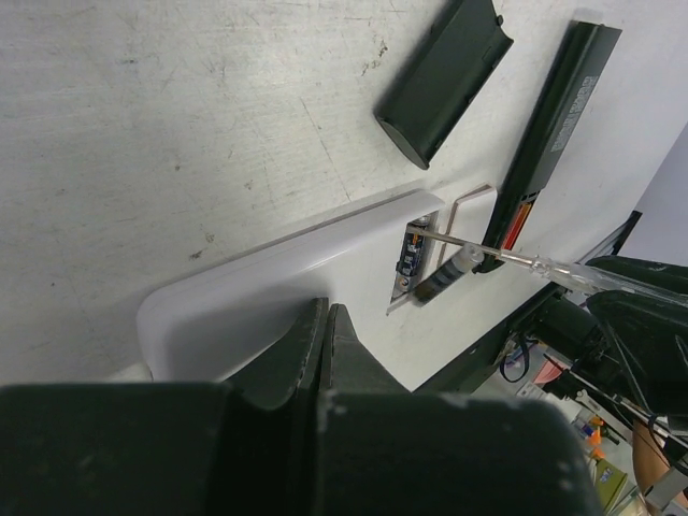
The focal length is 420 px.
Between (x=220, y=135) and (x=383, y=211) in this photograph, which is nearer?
(x=220, y=135)

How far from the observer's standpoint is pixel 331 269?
0.144 meters

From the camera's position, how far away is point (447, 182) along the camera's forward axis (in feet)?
0.666

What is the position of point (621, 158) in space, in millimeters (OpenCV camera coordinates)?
(280, -104, 418)

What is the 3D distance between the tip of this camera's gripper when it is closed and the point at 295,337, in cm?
4.3

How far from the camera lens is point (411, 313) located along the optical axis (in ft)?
0.852

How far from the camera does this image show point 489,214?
24.2cm

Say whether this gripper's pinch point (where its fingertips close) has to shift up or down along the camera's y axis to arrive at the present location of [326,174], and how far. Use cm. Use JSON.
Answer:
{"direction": "up", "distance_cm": 4.7}

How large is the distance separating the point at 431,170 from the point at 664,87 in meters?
0.348

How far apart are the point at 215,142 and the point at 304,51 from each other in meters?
0.034

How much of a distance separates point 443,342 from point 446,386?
11.3 centimetres

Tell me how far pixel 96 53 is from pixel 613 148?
419 mm

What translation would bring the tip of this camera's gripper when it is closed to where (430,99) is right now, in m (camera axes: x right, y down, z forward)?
(0.037, -0.076, 0.001)

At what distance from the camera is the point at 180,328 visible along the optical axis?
0.370 ft

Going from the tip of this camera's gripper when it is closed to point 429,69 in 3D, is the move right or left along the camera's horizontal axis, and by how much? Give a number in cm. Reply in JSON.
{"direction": "right", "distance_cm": 3.5}

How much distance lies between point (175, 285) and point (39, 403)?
9.2cm

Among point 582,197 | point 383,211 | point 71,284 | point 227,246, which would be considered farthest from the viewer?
point 582,197

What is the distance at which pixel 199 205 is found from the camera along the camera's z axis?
11.6cm

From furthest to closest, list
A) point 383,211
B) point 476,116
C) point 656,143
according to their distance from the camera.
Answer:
point 656,143
point 476,116
point 383,211

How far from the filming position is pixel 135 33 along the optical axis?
0.276 feet

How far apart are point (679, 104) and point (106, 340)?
60.1cm

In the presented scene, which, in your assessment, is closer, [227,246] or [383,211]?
[227,246]

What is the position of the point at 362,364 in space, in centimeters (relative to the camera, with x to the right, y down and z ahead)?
(0.4, 2.2, 8.9)

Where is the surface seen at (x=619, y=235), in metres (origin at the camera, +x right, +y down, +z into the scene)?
(0.461, -0.045, 0.693)

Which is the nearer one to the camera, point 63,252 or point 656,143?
point 63,252

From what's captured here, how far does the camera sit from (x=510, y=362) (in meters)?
0.565

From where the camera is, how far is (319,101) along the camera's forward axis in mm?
125
